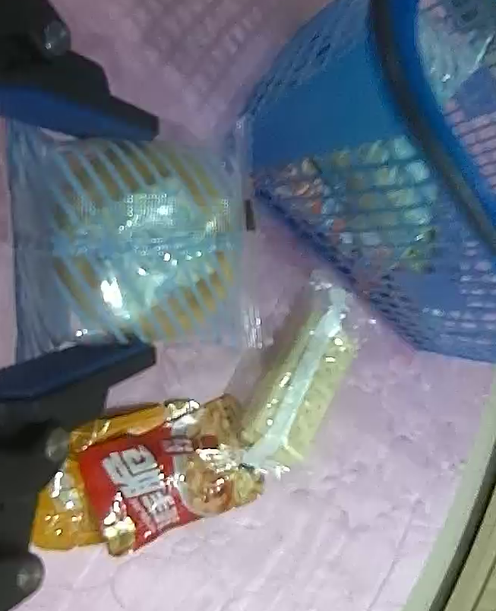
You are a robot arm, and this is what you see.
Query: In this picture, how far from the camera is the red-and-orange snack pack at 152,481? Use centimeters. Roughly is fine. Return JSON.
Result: {"answer_cm": 20}
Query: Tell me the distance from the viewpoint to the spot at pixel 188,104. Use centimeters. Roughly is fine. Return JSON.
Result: {"answer_cm": 22}
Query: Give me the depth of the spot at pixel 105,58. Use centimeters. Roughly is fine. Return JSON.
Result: {"answer_cm": 19}
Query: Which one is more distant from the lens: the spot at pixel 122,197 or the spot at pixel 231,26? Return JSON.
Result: {"answer": "spot at pixel 231,26"}
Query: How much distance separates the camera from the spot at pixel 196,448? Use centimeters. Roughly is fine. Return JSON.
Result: {"answer_cm": 21}
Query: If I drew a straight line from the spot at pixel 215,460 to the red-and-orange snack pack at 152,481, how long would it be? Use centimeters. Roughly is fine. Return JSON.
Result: {"answer_cm": 3}
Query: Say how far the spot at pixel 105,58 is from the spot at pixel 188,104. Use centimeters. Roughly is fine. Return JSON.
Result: {"answer_cm": 5}
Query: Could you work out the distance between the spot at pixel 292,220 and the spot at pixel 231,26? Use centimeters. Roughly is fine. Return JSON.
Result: {"answer_cm": 12}
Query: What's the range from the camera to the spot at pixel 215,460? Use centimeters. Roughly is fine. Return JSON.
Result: {"answer_cm": 22}
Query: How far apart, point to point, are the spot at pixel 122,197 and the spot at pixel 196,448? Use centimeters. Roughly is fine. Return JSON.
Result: {"answer_cm": 15}
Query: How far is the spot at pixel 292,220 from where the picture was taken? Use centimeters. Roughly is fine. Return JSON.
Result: {"answer_cm": 24}
